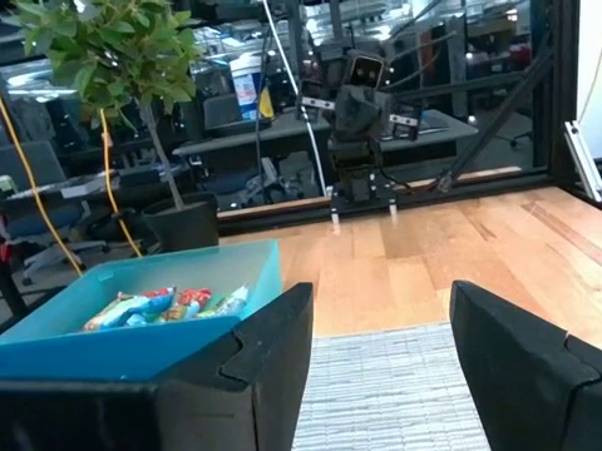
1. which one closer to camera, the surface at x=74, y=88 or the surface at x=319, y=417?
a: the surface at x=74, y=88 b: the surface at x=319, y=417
b
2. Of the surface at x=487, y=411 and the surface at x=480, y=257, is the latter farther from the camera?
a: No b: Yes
b
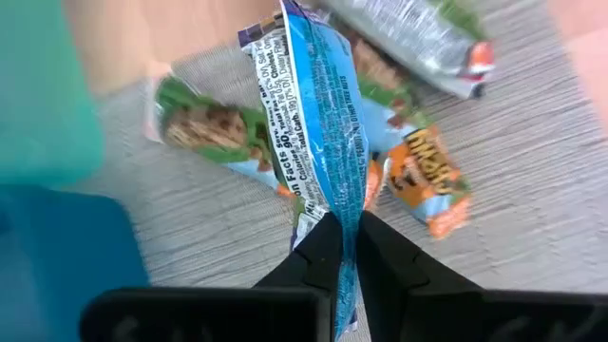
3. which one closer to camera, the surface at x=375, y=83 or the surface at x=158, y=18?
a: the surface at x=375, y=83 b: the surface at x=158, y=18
a
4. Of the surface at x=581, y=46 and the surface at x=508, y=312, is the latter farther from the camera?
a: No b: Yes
a
